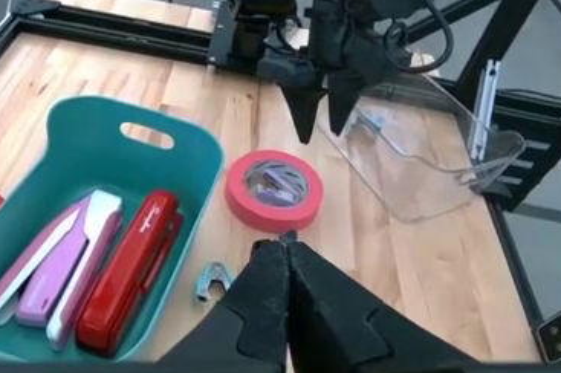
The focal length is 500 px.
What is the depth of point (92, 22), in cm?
82.1
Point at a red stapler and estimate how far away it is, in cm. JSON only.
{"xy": [132, 269], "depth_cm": 45.1}
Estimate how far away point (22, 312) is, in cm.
43.3
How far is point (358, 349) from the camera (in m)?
0.062
